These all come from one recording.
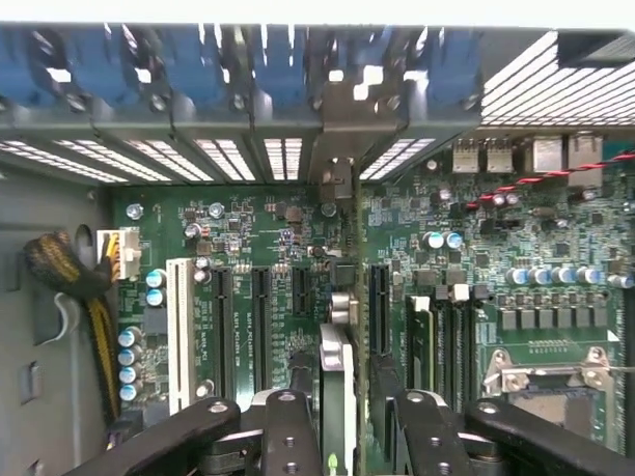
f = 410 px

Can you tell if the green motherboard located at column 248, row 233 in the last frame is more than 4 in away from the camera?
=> Yes
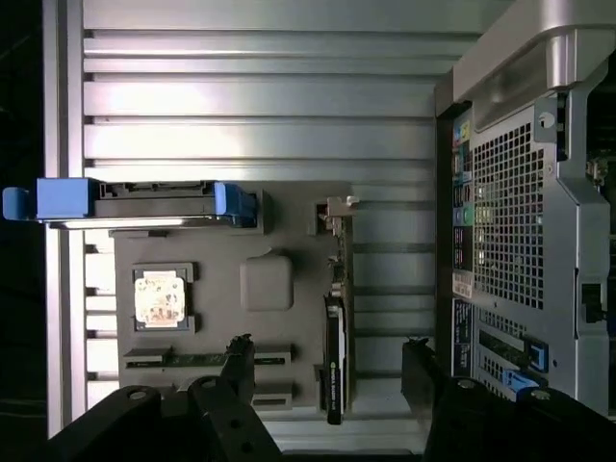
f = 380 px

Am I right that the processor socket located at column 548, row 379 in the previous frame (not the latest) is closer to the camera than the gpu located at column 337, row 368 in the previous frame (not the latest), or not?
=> No
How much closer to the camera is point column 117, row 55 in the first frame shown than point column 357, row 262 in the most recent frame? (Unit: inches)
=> 10.4 in
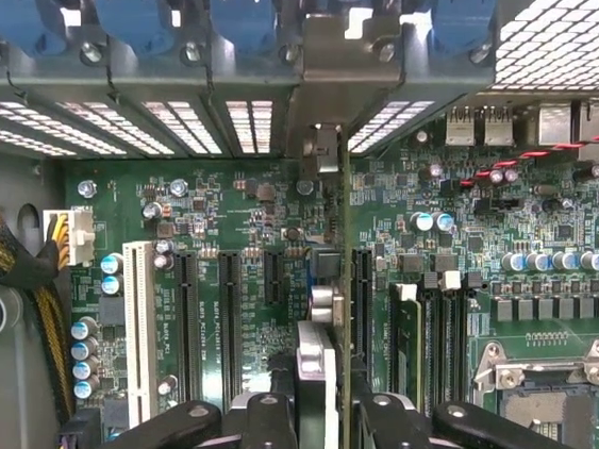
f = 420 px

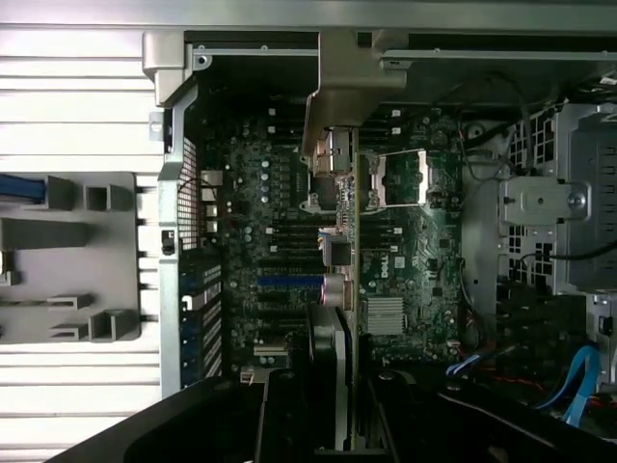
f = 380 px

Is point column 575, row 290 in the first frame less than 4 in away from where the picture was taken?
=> No
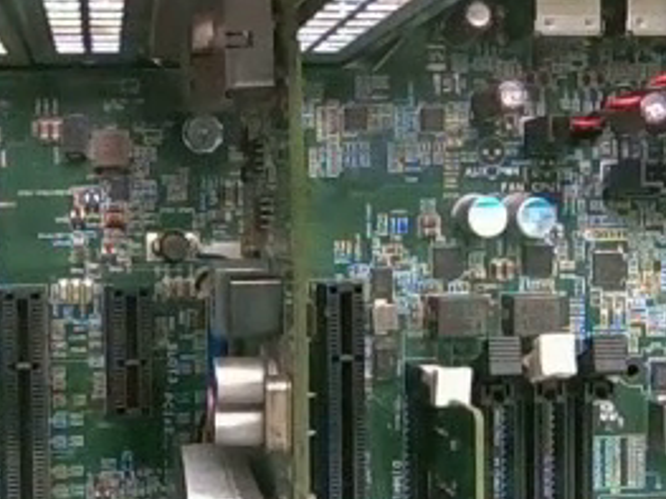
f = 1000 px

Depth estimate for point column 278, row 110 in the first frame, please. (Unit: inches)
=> 4.2 in
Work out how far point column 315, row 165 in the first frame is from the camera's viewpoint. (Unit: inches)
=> 6.4 in
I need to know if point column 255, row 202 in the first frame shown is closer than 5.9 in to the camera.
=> No
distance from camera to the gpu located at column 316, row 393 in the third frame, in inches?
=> 4.7 in
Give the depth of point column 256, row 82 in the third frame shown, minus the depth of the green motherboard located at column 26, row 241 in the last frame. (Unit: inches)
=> -3.9 in
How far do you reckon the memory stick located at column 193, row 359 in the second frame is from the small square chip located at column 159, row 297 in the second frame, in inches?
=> 2.5 in
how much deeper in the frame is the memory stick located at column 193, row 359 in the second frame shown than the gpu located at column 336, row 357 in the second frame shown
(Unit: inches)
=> 2.5 in
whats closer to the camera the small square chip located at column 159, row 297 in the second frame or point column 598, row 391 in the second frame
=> Point column 598, row 391 in the second frame
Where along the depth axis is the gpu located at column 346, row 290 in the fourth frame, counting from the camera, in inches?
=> 5.6 in
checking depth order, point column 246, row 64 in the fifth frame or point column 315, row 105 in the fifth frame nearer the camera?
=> Point column 246, row 64 in the fifth frame
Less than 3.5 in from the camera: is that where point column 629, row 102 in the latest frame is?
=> No
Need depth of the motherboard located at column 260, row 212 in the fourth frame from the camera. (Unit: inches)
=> 17.7 in
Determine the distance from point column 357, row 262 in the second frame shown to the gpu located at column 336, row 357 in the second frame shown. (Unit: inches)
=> 4.2 in
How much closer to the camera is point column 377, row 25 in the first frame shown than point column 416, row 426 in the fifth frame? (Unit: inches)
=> 5.4 in
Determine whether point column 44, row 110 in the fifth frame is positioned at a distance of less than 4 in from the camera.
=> No
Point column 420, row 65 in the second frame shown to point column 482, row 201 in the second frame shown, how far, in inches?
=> 6.0 in
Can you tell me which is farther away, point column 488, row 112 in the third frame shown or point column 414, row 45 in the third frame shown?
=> Point column 488, row 112 in the third frame shown
